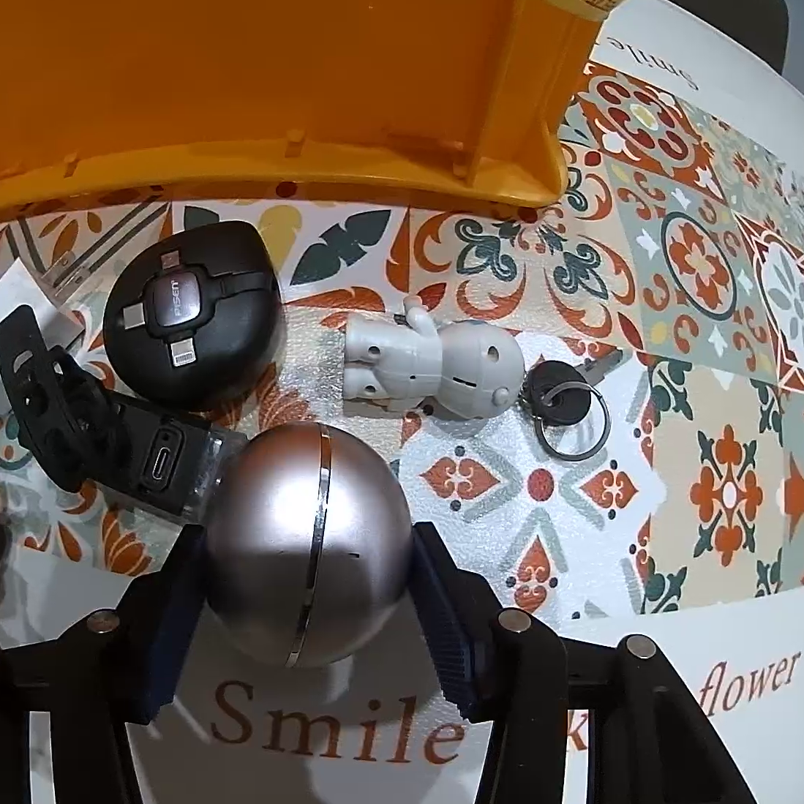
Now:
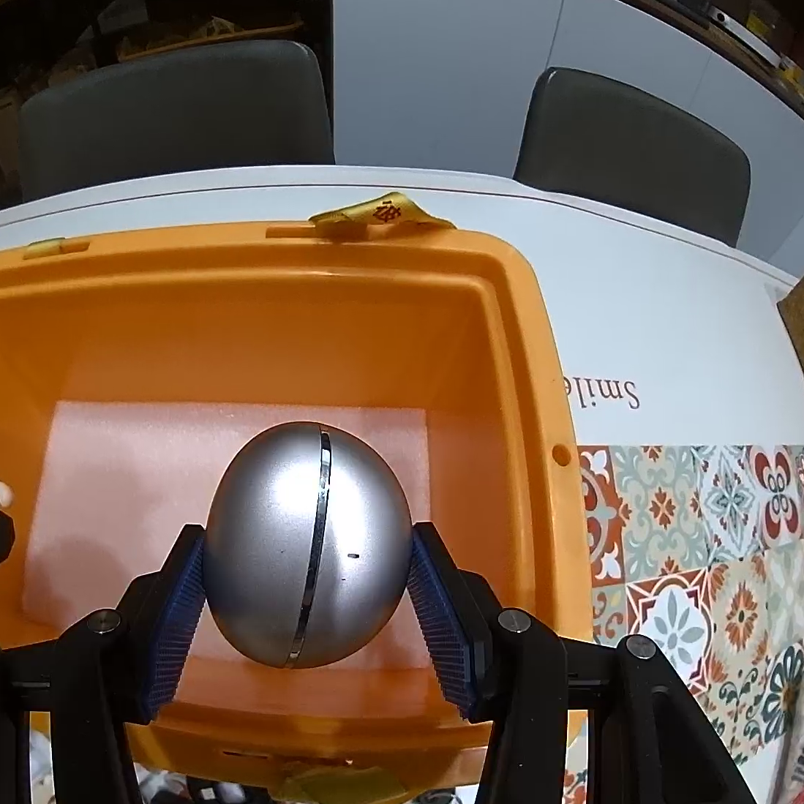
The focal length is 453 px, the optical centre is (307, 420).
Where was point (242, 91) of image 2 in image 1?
out of view
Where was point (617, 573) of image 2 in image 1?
[718, 193]
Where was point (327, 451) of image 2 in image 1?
moved
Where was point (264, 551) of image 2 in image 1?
moved
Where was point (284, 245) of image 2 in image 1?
out of view
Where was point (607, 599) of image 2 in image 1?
[715, 210]
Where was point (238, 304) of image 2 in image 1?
out of view
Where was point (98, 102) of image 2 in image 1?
out of view
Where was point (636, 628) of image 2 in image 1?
[757, 263]
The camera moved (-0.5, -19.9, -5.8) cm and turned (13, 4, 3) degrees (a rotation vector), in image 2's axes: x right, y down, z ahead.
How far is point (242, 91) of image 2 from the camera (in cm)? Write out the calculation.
Match in image 1: out of view, so can't triangulate
Depth by eye ≈ 38.3 cm
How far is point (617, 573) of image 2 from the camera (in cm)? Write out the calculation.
Match in image 1: (718, 193)
Lens distortion: too large to triangulate
Depth by eye ≈ 23.8 cm
